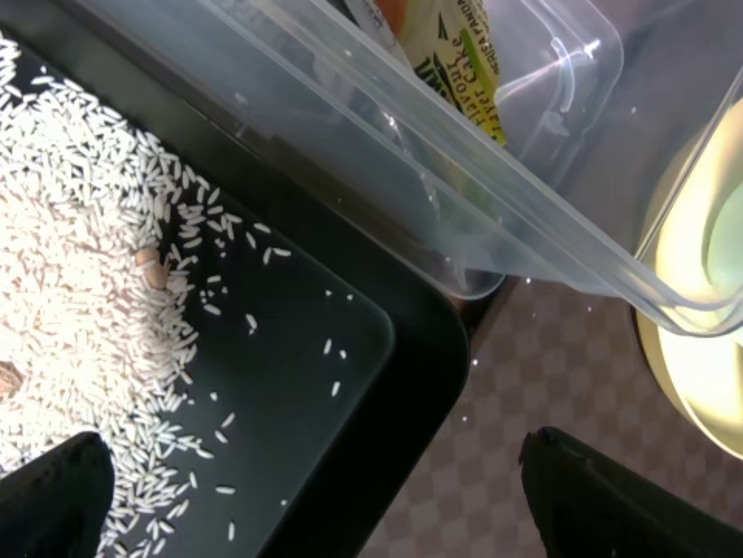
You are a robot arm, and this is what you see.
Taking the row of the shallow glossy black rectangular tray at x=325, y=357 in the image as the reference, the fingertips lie below it.
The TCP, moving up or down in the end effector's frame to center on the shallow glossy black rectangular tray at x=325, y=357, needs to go 44 mm down.
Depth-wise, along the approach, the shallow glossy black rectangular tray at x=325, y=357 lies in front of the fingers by 97 mm.
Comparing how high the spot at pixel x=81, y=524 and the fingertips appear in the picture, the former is lower.
